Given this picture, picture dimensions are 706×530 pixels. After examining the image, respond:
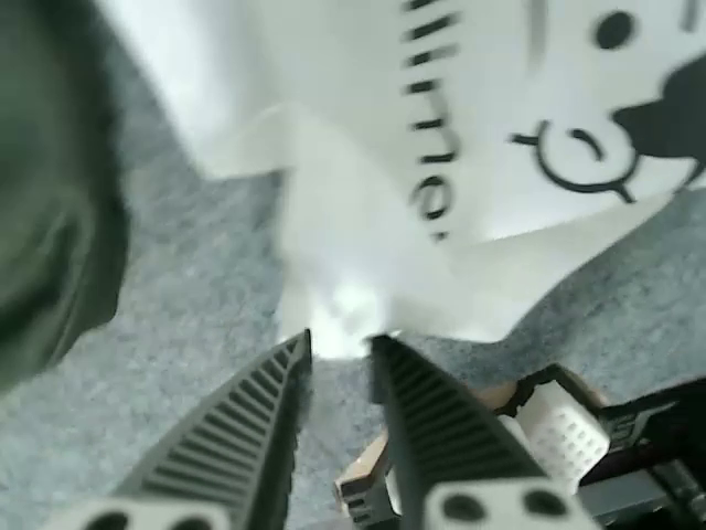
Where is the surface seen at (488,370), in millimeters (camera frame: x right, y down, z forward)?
(56, 42, 203)

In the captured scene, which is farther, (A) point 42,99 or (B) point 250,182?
(B) point 250,182

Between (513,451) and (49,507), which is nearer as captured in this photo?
(513,451)

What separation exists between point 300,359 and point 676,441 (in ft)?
0.843

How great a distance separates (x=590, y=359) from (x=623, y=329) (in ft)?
0.063

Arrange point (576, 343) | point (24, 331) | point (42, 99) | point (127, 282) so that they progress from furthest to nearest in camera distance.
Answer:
point (576, 343) → point (127, 282) → point (24, 331) → point (42, 99)

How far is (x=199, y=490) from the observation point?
3.09 inches

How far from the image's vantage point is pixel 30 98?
4.03 inches

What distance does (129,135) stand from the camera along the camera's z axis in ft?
0.434

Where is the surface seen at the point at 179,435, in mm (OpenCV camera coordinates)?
(-31, 31, 90)

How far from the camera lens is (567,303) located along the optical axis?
0.646 ft

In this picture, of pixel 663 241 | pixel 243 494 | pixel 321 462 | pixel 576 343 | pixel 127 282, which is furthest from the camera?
pixel 321 462

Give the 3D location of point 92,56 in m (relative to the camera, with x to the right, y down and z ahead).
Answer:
(-0.062, -0.050, 0.120)

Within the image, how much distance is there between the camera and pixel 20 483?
0.207 m

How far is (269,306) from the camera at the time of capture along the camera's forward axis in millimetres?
174

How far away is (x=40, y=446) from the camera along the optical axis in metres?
0.196

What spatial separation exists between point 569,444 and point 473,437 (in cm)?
17.5

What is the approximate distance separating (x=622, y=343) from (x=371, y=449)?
0.414 feet

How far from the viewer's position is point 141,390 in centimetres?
18.8

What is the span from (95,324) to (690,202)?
0.205 m

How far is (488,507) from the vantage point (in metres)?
0.073

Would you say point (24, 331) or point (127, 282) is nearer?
point (24, 331)

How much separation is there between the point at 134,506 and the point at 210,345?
0.362 feet
